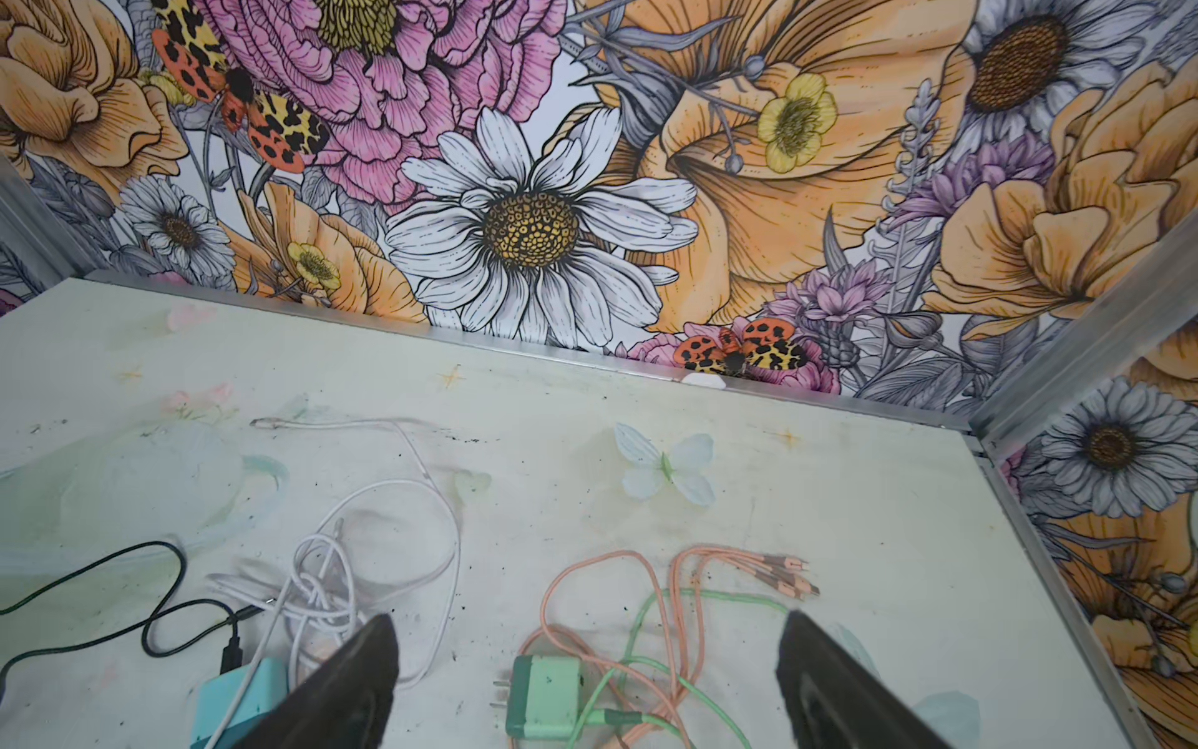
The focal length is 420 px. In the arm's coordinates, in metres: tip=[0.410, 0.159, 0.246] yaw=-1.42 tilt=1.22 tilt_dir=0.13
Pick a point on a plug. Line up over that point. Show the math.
Plug: at (546, 688)
Where the gripper would land: (565, 748)
Gap right in the picture ≈ -0.013 m
Gap up in the picture ≈ 0.025 m
Picture right, in the arm's axes = (cos(yaw), sin(yaw)) = (cos(-1.42), sin(-1.42)) = (0.150, -0.989)
Picture up, in the arm's axes = (-sin(yaw), cos(yaw)) = (0.989, 0.150)
Move = gap right × picture right + gap up × picture up = -0.013 × (0.150, -0.989) + 0.025 × (0.989, 0.150) = (0.023, 0.017) m
Target = tip + move = (0.410, 0.159) + (0.023, 0.017) = (0.433, 0.176) m
Distance to move = √(0.023² + 0.017²) = 0.029 m
Lined up before moving (within 0.02 m)? 0.029 ≥ 0.02, so no
